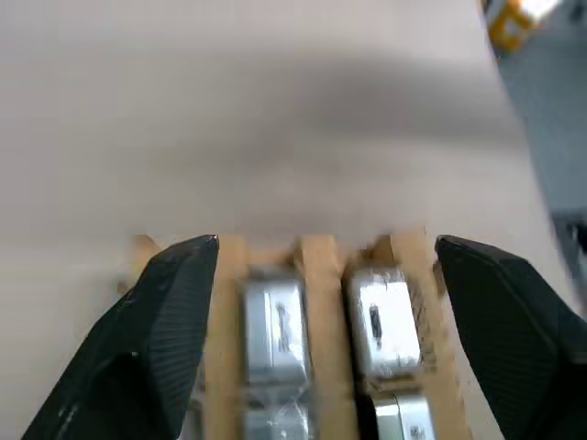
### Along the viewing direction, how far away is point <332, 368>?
142 millimeters from the camera.

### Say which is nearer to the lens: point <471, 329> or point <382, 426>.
Point <471, 329> is nearer the lens.

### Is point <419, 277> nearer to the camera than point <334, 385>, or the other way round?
Point <334, 385> is nearer the lens.

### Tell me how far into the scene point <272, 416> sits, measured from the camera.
125 millimeters or so.

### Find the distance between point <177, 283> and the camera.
Point <177, 283> sits about 70 millimeters away.

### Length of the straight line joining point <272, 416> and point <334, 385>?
~28 millimeters

